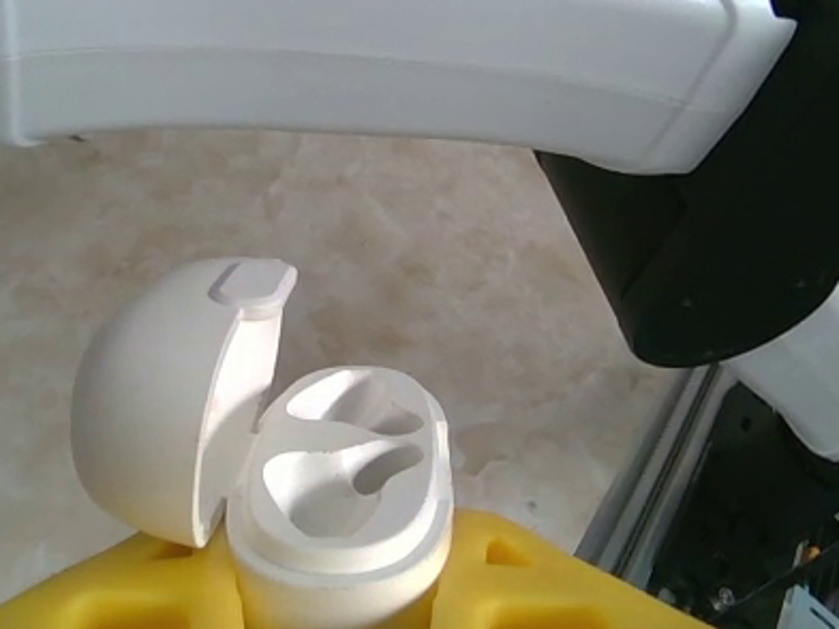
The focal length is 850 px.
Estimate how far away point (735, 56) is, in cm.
18.3
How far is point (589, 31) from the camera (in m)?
0.18
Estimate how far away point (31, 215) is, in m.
0.47
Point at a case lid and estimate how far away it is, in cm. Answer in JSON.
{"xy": [178, 371], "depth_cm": 7.2}
